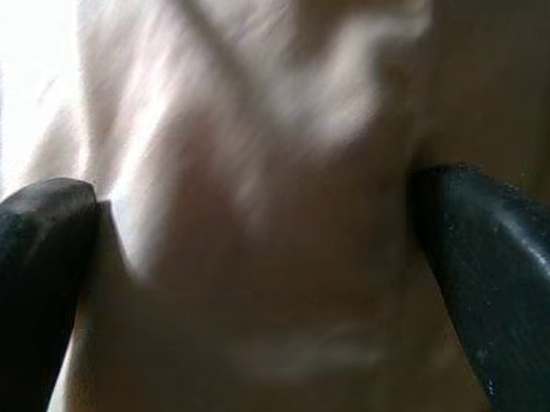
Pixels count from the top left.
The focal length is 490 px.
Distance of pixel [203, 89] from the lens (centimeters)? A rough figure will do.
9 cm
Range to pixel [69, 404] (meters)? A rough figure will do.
0.09 m
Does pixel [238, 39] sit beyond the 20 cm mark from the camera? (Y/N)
N
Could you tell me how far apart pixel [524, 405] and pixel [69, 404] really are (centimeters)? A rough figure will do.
8 cm
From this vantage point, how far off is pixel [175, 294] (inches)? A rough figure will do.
3 in
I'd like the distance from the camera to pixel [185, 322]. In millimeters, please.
89 mm
